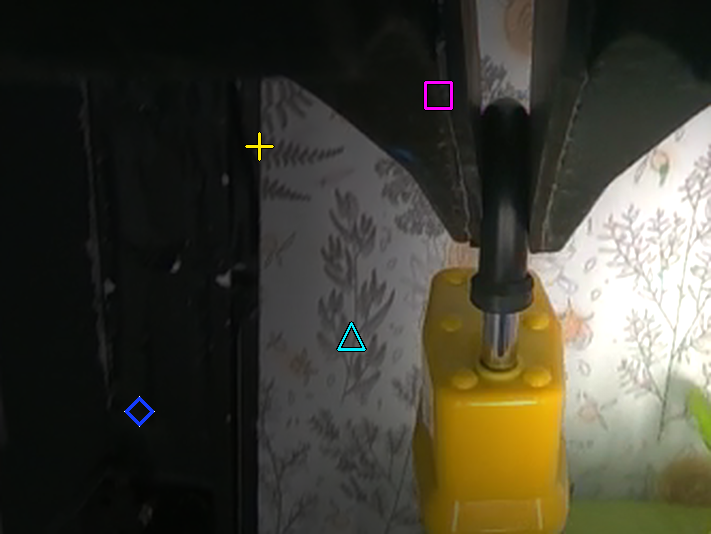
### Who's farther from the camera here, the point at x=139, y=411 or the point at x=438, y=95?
the point at x=139, y=411

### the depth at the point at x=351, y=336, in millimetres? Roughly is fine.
415 millimeters

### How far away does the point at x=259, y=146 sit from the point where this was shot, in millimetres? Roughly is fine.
396 millimeters

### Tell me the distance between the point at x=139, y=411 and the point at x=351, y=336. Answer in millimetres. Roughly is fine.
121 millimeters

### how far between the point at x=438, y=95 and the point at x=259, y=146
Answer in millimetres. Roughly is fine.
319 millimeters

